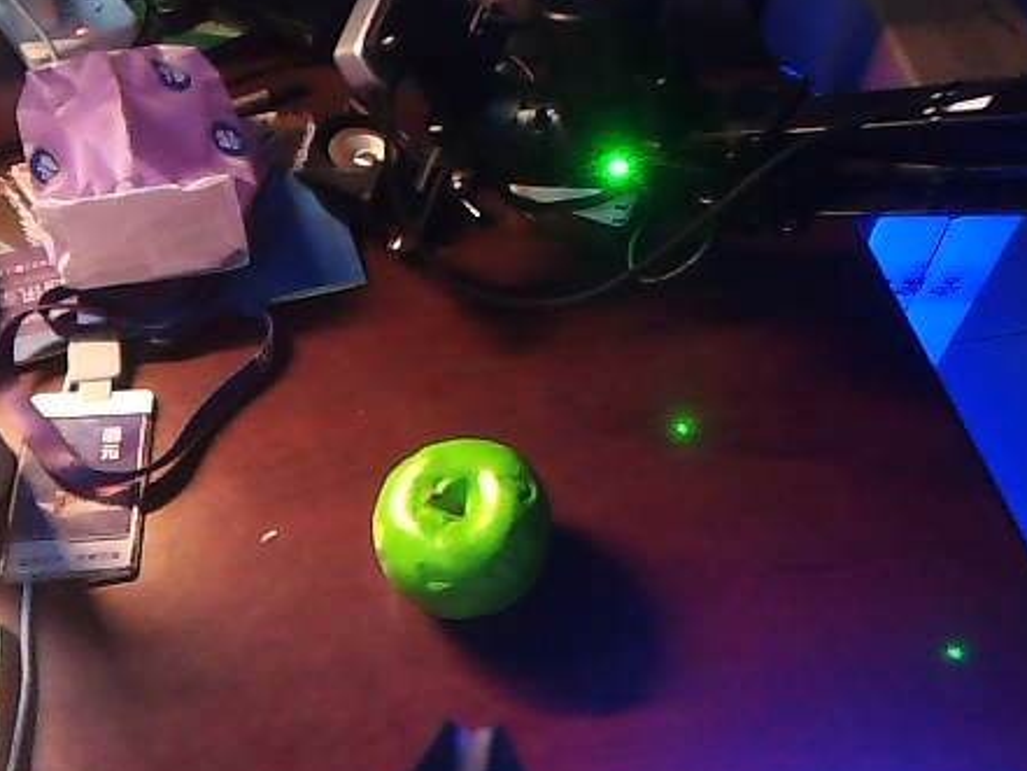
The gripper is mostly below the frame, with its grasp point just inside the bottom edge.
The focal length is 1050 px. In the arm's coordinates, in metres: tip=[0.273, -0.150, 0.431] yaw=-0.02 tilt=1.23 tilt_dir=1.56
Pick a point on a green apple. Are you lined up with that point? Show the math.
Green apple: at (464, 508)
Spot straight below the gripper: below the image
Offset right in the image ≈ -0.042 m
Offset up in the image ≈ 0.213 m
Image right, in the arm's axes = (cos(yaw), sin(yaw)) = (cos(-0.02), sin(-0.02)) = (1.000, -0.020)
Image up, in the arm's axes = (-sin(yaw), cos(yaw)) = (0.020, 1.000)
Move = offset right · image right + offset up · image up = -0.042 · (1.000, -0.020) + 0.213 · (0.020, 1.000) = (-0.038, 0.214) m
Goal = tip + move = (0.273, -0.150) + (-0.038, 0.214) = (0.235, 0.064) m
Length of the move = √((-0.038)² + 0.214²) = 0.217 m
Lined up (within 0.02 m)? 0.217 ≥ 0.02, so no
